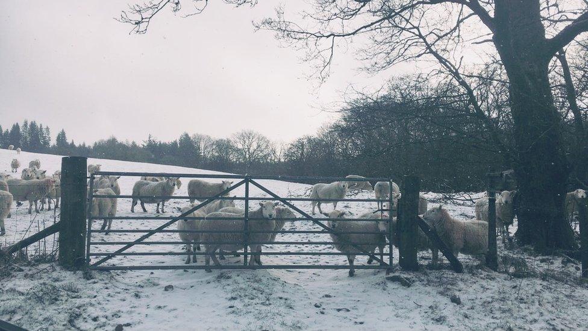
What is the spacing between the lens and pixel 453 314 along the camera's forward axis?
211 inches

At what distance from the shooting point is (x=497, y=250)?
29.2ft

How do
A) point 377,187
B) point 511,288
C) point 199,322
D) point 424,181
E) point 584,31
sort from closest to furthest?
1. point 199,322
2. point 511,288
3. point 584,31
4. point 424,181
5. point 377,187

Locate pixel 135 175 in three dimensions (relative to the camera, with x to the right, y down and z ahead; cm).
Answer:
(-267, 16, 646)

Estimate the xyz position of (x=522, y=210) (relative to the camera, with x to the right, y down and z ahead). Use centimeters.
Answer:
(536, 106, 900)

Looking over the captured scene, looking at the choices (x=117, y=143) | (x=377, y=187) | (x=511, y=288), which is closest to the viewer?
(x=511, y=288)

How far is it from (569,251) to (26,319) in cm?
985

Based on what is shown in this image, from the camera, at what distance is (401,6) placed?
9.98 meters

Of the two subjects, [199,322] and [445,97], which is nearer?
[199,322]

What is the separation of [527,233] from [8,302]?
10.00 meters

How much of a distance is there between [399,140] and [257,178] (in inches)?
198

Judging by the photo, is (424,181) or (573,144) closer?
(573,144)

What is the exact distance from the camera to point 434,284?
6.30 meters

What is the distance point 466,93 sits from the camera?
9.26m

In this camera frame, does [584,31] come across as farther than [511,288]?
Yes

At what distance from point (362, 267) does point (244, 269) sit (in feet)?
6.88

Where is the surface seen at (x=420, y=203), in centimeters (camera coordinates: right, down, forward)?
(402, 120, 1212)

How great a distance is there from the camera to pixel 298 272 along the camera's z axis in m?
7.51

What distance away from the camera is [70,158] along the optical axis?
21.2ft

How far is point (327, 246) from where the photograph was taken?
941 cm

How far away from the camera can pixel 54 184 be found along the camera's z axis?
42.5ft

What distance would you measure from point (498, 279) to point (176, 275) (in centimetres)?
554

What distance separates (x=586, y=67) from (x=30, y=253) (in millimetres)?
11406
